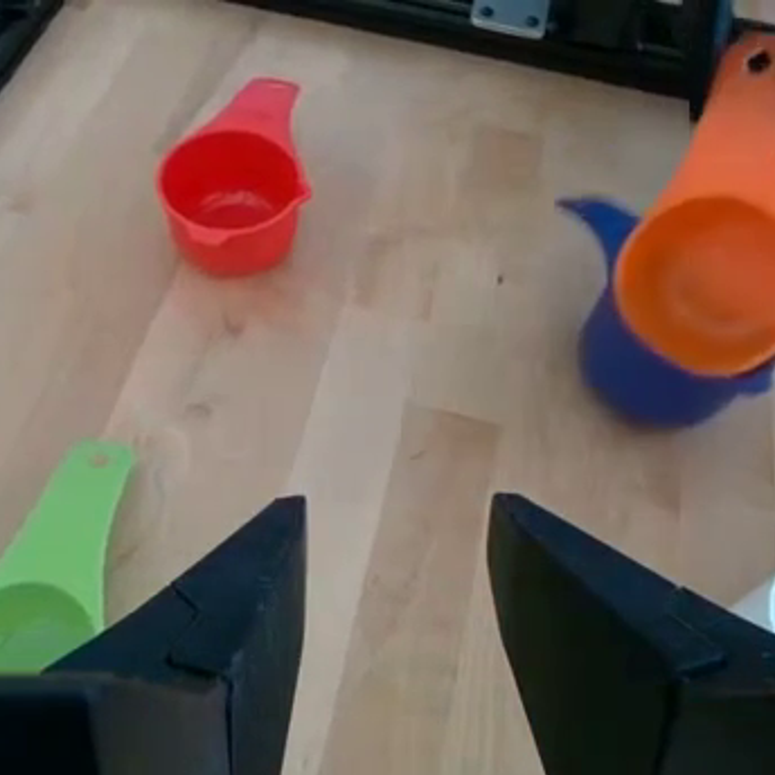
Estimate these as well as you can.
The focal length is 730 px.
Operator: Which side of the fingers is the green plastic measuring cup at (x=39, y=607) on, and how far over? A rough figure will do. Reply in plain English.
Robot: Looks like 13 centimeters to the left.
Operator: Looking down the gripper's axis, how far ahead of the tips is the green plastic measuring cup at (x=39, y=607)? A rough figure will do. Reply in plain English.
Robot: I'd say 15 centimeters.
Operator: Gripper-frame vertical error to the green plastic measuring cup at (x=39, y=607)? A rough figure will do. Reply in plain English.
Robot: 12 centimeters down in the wrist view.
